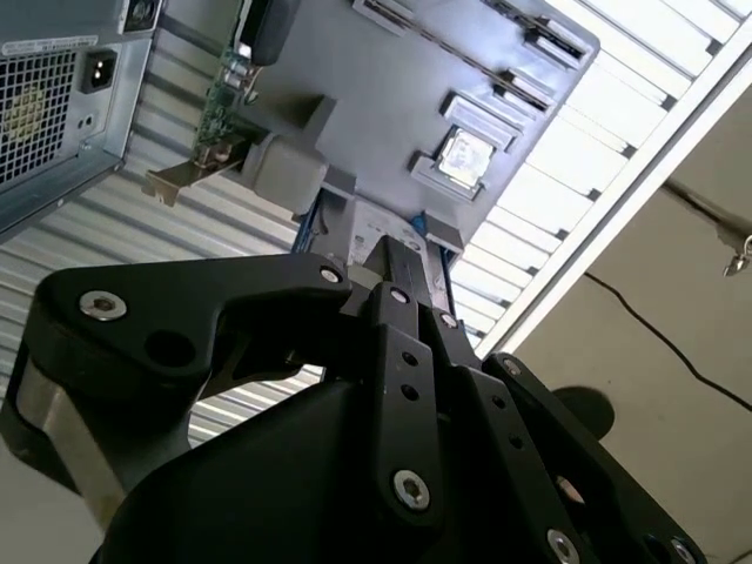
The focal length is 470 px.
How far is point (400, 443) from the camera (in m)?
0.069
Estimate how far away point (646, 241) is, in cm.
127.0
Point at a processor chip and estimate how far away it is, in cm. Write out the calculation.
Pixel: (465, 155)
Opposite edges: (445, 148), (487, 170)
Apparent size = √((487 − 445)² + (170 − 148)²) = 47 px
Actual size ≈ 3.6 cm
Distance = focal length × actual size ÷ apparent size = 470 × 3.6 ÷ 47 = 36.0 cm
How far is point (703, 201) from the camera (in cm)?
55.2
